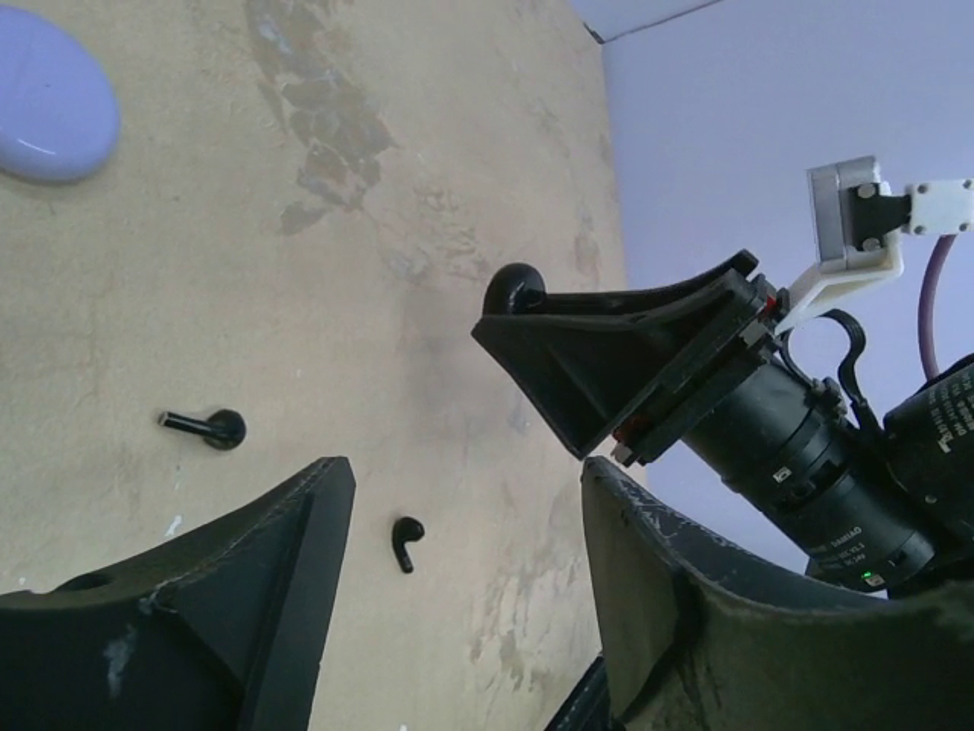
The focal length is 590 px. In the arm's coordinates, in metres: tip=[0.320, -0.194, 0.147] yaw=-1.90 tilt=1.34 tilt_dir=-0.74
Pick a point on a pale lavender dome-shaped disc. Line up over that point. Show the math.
Pale lavender dome-shaped disc: at (58, 110)
Going straight down, the gripper lands at: (148, 490)
Error right in the image ≈ -0.061 m
Error up in the image ≈ 0.109 m
Image right, in the arm's axes = (cos(yaw), sin(yaw)) = (cos(-1.90), sin(-1.90)) = (-0.323, -0.946)
Image up, in the arm's axes = (-sin(yaw), cos(yaw)) = (0.946, -0.323)
Move = error right × image right + error up × image up = -0.061 × (-0.323, -0.946) + 0.109 × (0.946, -0.323) = (0.123, 0.022) m
Target = tip + move = (0.320, -0.194) + (0.123, 0.022) = (0.443, -0.172) m
Distance to move = √(0.123² + 0.022²) = 0.125 m
Lined up before moving (within 0.02 m)? 0.125 ≥ 0.02, so no
